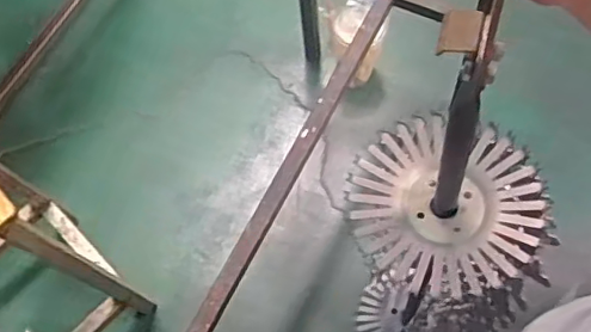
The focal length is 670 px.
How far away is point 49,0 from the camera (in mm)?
1824

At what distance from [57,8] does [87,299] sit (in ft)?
2.612

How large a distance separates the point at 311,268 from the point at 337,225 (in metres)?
0.107

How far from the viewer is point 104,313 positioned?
126.8 cm

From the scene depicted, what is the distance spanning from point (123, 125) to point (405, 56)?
0.699 m

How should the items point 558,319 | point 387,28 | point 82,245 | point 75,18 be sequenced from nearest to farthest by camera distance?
1. point 558,319
2. point 82,245
3. point 387,28
4. point 75,18

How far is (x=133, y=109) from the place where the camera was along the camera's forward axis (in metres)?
1.667

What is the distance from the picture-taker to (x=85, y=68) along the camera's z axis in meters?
1.680

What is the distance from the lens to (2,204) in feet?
2.772

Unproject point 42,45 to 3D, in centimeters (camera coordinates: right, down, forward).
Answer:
(-62.6, -29.7, 167.1)

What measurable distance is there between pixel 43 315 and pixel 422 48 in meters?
1.042

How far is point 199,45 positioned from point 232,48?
108mm

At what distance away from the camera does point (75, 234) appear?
1.359 metres

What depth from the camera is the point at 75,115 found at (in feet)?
5.343

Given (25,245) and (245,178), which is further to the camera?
(245,178)

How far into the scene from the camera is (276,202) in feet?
3.769

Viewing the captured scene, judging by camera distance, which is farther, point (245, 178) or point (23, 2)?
point (23, 2)

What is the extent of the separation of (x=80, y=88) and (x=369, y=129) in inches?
28.09

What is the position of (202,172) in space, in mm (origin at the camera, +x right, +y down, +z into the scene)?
(-221, 16, 1602)

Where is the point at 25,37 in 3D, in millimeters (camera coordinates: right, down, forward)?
(-725, -345, 1816)

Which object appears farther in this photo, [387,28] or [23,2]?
[23,2]

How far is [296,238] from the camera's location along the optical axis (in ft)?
4.764

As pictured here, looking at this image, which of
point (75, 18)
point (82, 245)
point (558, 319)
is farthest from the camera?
point (75, 18)
